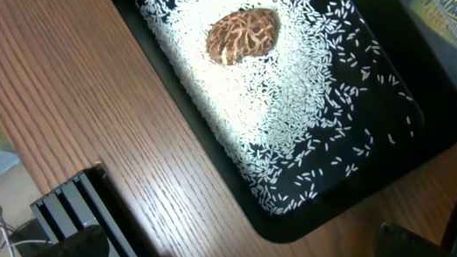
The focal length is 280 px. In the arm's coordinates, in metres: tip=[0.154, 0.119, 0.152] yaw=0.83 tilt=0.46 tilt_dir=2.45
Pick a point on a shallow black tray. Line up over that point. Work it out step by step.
Shallow black tray: at (433, 112)
Where the gripper would land: (244, 178)
Gap right in the image ≈ 0.159 m
Gap up in the image ≈ 0.060 m
Image right, in the arm's axes = (cos(yaw), sin(yaw)) = (cos(0.83), sin(0.83)) = (0.675, 0.738)
Image up, in the arm's axes = (-sin(yaw), cos(yaw)) = (-0.738, 0.675)
Move = gap right × image right + gap up × image up = 0.159 × (0.675, 0.738) + 0.060 × (-0.738, 0.675) = (0.063, 0.158) m
New position = tip + move = (0.154, 0.119) + (0.063, 0.158) = (0.217, 0.277) m
Length of the move = √(0.063² + 0.158²) = 0.170 m
Already lined up (within 0.02 m)? 0.170 ≥ 0.02, so no
